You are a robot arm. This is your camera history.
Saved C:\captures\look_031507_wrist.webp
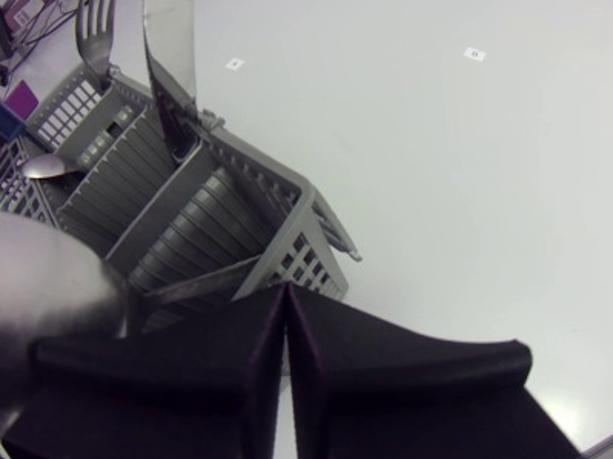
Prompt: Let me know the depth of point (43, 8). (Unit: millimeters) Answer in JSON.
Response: {"result_mm": 921}

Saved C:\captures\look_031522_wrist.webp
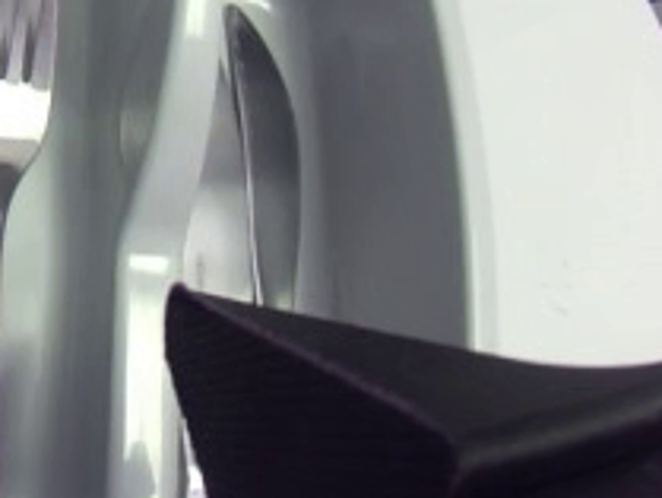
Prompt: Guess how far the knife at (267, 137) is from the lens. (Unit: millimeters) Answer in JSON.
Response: {"result_mm": 191}

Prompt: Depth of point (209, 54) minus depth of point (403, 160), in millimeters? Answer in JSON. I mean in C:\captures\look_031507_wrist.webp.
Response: {"result_mm": 113}

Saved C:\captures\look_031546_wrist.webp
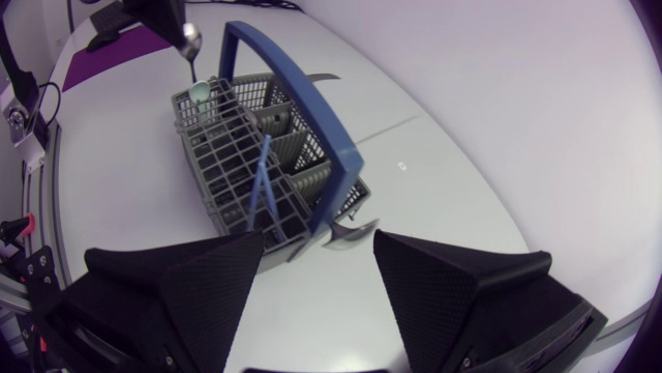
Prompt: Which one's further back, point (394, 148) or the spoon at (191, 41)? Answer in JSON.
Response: {"result": "point (394, 148)"}

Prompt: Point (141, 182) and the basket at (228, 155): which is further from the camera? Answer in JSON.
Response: {"result": "point (141, 182)"}

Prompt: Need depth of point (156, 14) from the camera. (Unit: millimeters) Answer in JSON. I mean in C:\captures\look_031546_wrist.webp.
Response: {"result_mm": 137}

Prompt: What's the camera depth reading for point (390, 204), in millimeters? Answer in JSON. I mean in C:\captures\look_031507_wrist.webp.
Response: {"result_mm": 220}

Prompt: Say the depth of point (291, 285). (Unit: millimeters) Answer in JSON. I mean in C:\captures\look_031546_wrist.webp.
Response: {"result_mm": 276}

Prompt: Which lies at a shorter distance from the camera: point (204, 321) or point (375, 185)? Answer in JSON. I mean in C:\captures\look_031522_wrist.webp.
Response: {"result": "point (204, 321)"}

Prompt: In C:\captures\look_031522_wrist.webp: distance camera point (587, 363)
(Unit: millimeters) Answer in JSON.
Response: {"result_mm": 262}

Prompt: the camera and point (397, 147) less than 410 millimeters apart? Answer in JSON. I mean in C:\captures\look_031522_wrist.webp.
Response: {"result": true}

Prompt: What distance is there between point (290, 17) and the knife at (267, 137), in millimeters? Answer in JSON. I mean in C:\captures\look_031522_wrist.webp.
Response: {"result_mm": 39}

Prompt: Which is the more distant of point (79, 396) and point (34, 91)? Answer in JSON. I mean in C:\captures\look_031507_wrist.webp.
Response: {"result": "point (34, 91)"}

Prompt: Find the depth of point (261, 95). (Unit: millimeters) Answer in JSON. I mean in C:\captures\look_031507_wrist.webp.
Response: {"result_mm": 291}

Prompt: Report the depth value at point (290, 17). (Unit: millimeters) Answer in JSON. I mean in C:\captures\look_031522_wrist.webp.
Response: {"result_mm": 202}

